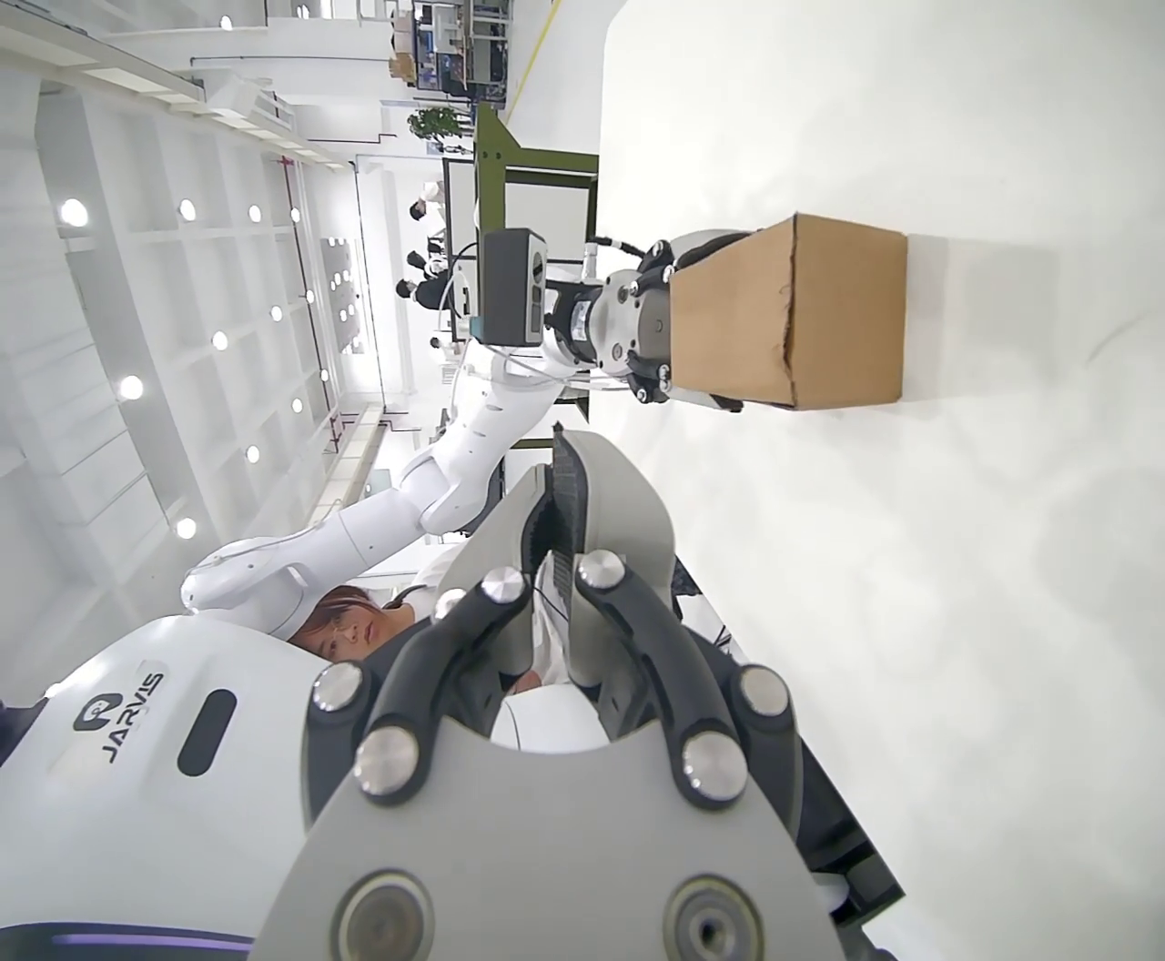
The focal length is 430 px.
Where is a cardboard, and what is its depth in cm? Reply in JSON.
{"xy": [795, 315], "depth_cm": 18.1}
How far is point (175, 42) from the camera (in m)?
2.988
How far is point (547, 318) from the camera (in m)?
0.331
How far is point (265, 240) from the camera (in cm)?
506.6
